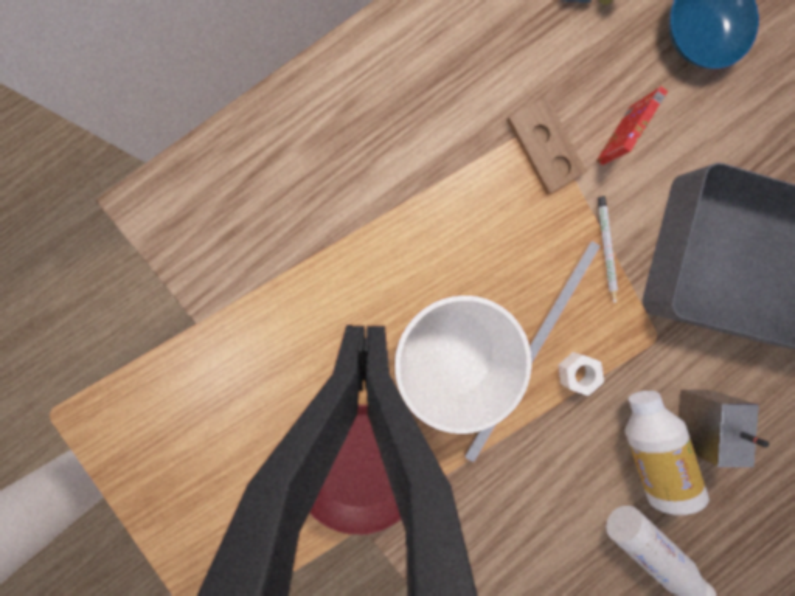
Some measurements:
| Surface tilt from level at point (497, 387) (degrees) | 76 |
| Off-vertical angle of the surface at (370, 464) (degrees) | 90 |
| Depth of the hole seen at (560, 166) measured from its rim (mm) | 6 |
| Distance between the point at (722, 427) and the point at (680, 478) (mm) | 68 |
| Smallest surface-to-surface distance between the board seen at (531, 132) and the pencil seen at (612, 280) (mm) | 30 |
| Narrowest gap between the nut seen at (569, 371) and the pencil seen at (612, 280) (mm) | 69 |
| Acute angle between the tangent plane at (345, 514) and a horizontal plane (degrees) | 48 |
